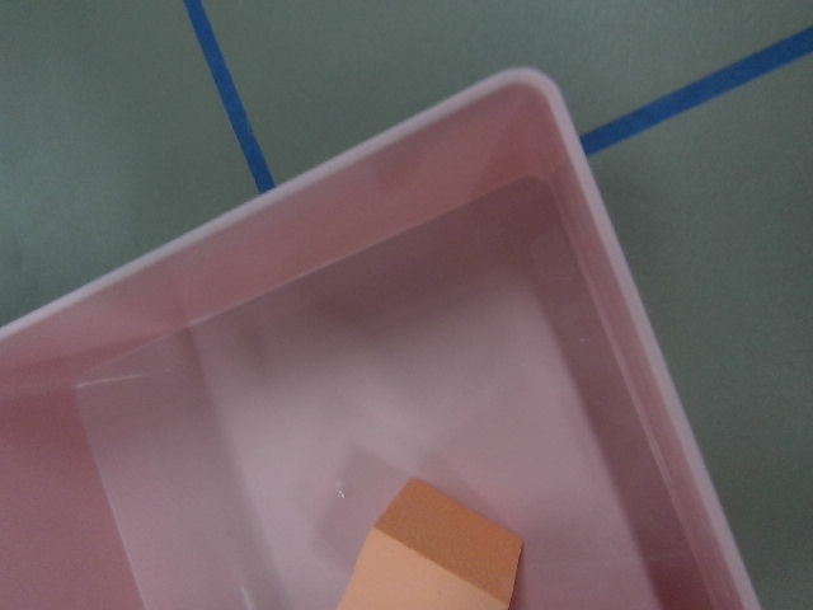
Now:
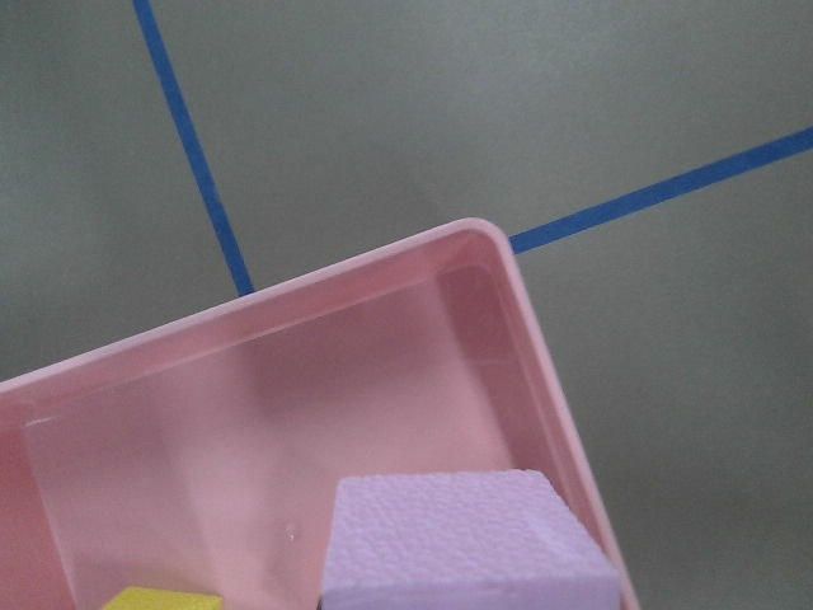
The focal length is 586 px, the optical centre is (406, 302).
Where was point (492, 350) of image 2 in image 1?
[553, 274]
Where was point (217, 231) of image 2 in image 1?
[250, 173]
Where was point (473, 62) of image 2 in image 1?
out of view
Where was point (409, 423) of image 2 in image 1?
[463, 365]
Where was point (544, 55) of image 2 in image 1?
out of view
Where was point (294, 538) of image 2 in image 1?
[345, 497]
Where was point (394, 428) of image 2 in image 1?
[446, 371]
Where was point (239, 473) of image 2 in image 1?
[285, 428]
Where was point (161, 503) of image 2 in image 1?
[209, 464]
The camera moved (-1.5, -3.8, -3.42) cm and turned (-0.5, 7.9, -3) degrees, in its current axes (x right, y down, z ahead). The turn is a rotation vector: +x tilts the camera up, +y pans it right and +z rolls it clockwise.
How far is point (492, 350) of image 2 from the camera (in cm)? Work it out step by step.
In image 1: (553, 274)
Lens distortion: small
Corrected for the turn = (553, 274) rotated by (0.5, -7.9, 3) degrees = (471, 275)
Disparity in y = 275 - 350 = -75 px
Pixels from centre = 275 - 302 = -27 px
Depth = (focal length · move down - pixels from centre · move ahead) / disparity = (586 · (-3.8) - (-27) · (-3.42)) / (-75) = (-2226.8 - 92.34) / (-75) = -2319.14 / (-75) = 30.9 cm
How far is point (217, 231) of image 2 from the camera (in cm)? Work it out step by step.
In image 1: (250, 173)
Lens distortion: small
Corrected for the turn = (250, 173) rotated by (0.5, -7.9, 3) degrees = (167, 151)
Disparity in y = 151 - 231 = -80 px
Pixels from centre = 151 - 302 = -151 px
Depth = (focal length · move down - pixels from centre · move ahead) / disparity = (586 · (-3.8) - (-151) · (-3.42)) / (-80) = (-2226.8 - 516.42) / (-80) = -2743.22 / (-80) = 34.3 cm
